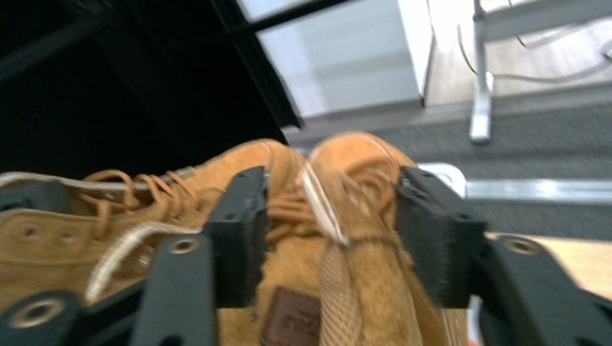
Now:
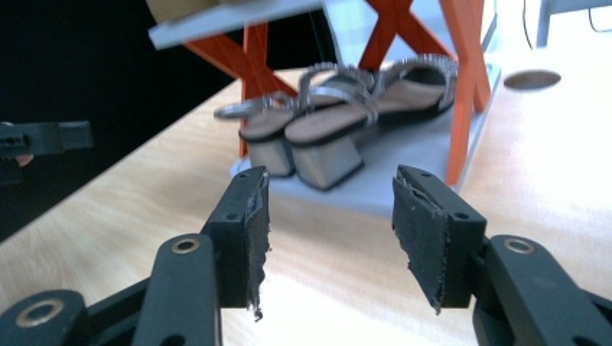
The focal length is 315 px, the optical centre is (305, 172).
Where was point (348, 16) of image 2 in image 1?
[293, 61]
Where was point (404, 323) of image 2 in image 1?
out of view
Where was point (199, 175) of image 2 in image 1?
out of view
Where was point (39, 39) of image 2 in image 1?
out of view
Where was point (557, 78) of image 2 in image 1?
hidden
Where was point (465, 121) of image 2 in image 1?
out of view
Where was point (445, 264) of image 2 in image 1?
on the gripper
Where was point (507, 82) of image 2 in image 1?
hidden
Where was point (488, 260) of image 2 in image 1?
on the gripper
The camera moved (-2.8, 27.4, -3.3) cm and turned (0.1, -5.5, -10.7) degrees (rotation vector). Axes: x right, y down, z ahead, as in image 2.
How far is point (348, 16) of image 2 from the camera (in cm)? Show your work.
Same point in image 1: (293, 61)
Lens distortion: small
Corrected for the turn = (293, 61) rotated by (-0.1, 5.5, 10.7) degrees = (344, 64)
Disparity in y = 64 − 16 = 48 px
Pixels from centre = 64 − 172 = -108 px
Depth = (focal length × move down − pixels from centre × move ahead) ÷ disparity = (315 × 27.4 − (-108) × (-3.3)) ÷ 48 = (8631 − 356.4) ÷ 48 = 8274.6 ÷ 48 = 172.4 cm
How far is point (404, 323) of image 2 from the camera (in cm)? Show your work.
Same point in image 1: out of view, so can't triangulate
Depth by eye ≈ 18.0 cm
